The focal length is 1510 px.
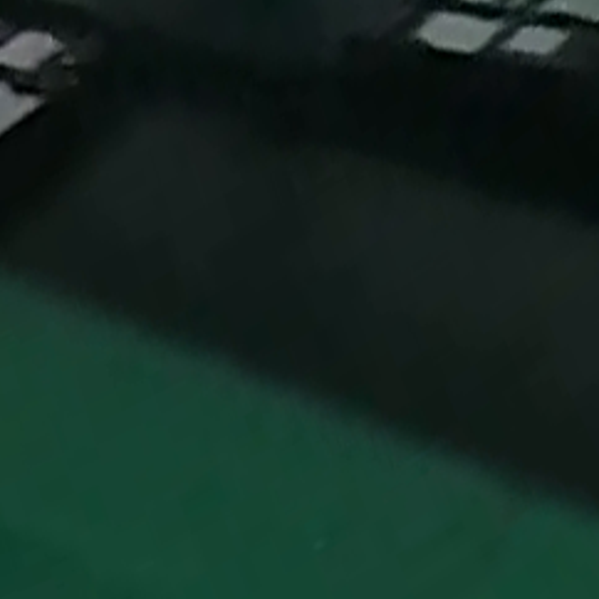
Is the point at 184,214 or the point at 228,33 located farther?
the point at 228,33

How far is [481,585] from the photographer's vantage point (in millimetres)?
810

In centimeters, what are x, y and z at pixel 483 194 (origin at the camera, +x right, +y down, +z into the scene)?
(9.9, -5.6, 82.2)

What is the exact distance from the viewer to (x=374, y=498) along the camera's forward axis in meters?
0.826

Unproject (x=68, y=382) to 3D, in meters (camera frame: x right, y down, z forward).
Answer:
(-0.134, 0.048, 0.873)

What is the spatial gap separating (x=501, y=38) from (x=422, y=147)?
0.072m

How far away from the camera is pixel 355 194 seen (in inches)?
33.20

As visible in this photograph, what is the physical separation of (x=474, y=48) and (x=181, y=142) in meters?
0.167

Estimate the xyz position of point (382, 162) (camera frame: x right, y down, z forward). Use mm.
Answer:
(46, -76, 853)

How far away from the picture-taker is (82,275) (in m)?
0.821

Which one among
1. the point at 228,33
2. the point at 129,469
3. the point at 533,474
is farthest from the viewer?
the point at 228,33

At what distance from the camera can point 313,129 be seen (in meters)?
0.876

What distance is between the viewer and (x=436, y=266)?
2.686ft

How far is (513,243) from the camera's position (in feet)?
2.641

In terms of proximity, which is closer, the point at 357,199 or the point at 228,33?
the point at 357,199

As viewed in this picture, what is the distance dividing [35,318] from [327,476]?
0.185 metres

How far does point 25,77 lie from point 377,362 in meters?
0.273

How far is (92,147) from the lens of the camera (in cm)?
83.3

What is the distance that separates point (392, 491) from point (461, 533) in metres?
0.044

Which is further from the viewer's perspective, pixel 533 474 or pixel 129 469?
pixel 129 469

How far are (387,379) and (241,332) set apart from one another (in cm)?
9.0

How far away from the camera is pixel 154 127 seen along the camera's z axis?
0.838 metres

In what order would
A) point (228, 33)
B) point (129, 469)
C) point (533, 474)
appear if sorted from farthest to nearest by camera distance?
point (228, 33) → point (129, 469) → point (533, 474)
